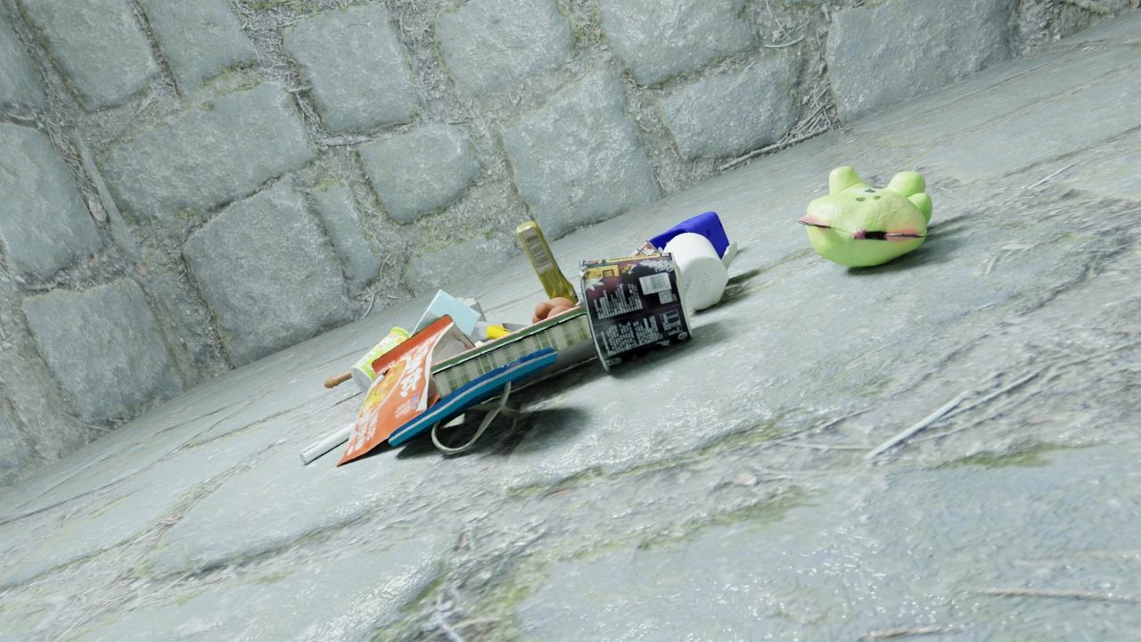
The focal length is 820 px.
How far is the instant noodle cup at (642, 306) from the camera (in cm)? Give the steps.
Edges: (586, 260), (610, 370)
Actual span ≈ 13.2 cm
Span in pixels = sqrt((610 - 586)^2 + (370 - 260)^2) = 113 px
Distance from the camera = focal length * actual span / span in pixels = 820 * 13.2 / 113 = 95.8 cm
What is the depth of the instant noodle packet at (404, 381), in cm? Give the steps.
Edges: (450, 317), (337, 464)
Actual span ≈ 25.7 cm
Span in pixels = sqrt((450 - 337)^2 + (464 - 317)^2) = 185 px
Distance from the camera = focal length * actual span / span in pixels = 820 * 25.7 / 185 = 113.9 cm
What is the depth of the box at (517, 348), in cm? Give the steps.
Edges: (434, 381), (587, 322)
Actual span ≈ 20.4 cm
Span in pixels = sqrt((587 - 434)^2 + (381 - 322)^2) = 164 px
Distance from the camera = focal length * actual span / span in pixels = 820 * 20.4 / 164 = 102.0 cm
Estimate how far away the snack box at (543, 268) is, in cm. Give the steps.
Edges: (524, 222), (572, 305)
Actual span ≈ 16.6 cm
Span in pixels = sqrt((572 - 524)^2 + (305 - 222)^2) = 96 px
Distance from the camera = focal length * actual span / span in pixels = 820 * 16.6 / 96 = 141.8 cm
